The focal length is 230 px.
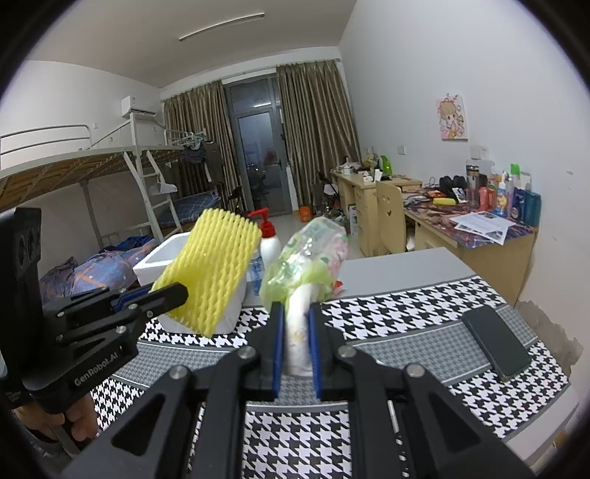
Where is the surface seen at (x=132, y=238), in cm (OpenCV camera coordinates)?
(-153.4, -12.1, 172.2)

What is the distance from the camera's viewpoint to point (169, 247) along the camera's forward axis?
0.458 m

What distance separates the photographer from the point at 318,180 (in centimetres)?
358.0

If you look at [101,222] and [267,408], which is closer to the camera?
[267,408]

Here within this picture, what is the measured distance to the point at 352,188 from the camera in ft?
8.290

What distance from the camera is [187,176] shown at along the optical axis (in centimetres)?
362.9

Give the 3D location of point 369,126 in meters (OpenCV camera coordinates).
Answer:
(1.031, -1.741, 2.698)

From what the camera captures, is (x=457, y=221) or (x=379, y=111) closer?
(x=457, y=221)

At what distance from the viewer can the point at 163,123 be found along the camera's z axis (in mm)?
3216

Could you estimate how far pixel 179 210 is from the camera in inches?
124.06

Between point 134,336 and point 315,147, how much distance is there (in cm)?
382.6

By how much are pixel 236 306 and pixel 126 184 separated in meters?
3.190

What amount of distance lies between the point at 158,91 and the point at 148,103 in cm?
51.1

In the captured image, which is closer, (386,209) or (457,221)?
(457,221)

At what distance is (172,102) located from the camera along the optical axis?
3083 millimetres

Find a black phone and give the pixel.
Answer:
(496,343)

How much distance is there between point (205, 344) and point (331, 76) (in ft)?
13.578

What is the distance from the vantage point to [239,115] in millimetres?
3422
